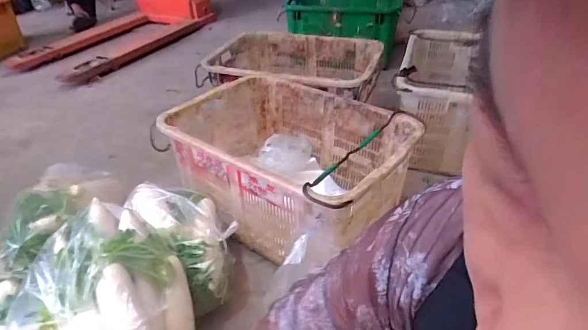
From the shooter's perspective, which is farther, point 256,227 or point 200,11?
point 200,11

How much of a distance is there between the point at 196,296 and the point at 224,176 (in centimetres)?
32.4

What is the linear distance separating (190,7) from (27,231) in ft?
6.743

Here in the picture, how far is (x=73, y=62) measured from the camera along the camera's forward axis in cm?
235.6

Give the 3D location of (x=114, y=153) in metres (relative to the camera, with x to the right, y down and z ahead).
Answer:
(-0.751, -0.047, 1.683)

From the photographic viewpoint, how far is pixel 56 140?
6.058 ft

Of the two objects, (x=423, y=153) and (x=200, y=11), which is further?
(x=200, y=11)

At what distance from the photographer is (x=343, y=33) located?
2091 millimetres

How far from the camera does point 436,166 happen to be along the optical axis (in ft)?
4.850

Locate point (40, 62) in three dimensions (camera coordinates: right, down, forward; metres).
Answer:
(-1.424, -0.574, 2.262)

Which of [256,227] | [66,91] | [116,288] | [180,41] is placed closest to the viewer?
[116,288]

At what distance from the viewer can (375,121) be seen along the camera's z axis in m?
1.170

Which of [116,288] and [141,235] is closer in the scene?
[116,288]

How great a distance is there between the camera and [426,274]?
269 millimetres

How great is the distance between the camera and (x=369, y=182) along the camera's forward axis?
0.903m

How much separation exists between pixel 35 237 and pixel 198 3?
2.146 metres

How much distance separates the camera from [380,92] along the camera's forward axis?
6.309ft

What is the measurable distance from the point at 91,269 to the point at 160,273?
0.437ft

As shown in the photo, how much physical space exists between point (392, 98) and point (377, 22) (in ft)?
1.493

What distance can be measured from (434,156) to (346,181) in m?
0.346

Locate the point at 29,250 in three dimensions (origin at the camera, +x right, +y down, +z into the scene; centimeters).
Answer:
(-57.8, 18.8, 88.0)

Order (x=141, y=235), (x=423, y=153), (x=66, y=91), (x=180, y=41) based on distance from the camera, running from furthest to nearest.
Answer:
(x=180, y=41), (x=66, y=91), (x=423, y=153), (x=141, y=235)

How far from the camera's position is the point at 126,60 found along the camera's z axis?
2490mm
